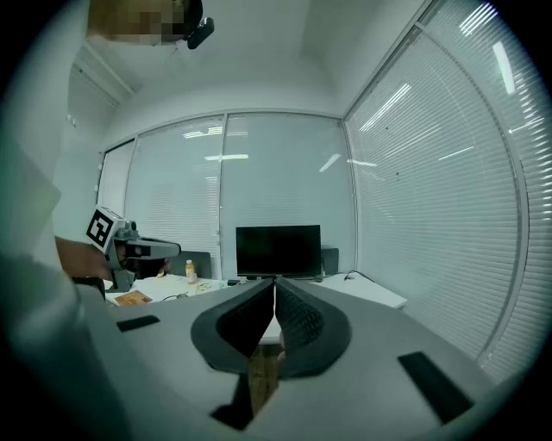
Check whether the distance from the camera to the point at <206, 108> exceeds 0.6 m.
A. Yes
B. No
A.
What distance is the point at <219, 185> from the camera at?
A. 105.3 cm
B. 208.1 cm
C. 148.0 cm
A.
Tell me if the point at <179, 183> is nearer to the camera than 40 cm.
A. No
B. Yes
A.
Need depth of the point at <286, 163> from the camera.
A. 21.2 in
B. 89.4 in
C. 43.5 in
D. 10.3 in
C.
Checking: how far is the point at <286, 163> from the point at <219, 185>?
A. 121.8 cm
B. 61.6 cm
B.
